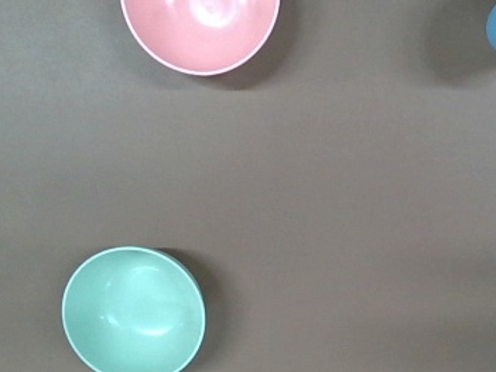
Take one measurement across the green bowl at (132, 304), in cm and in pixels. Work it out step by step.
Real size ≈ 13.4 cm
Edges: (62, 315), (204, 315)
Apparent size = 204 - 62 = 142 px
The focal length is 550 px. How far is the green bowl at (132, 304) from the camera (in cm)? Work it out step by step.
Depth = focal length * real size / apparent size = 550 * 13.4 / 142 = 51.9 cm
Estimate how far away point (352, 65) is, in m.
0.521
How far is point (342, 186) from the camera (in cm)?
54.2
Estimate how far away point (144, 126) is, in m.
0.534
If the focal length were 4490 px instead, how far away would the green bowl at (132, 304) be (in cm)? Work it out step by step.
Depth = focal length * real size / apparent size = 4490 * 13.4 / 142 = 423.7 cm
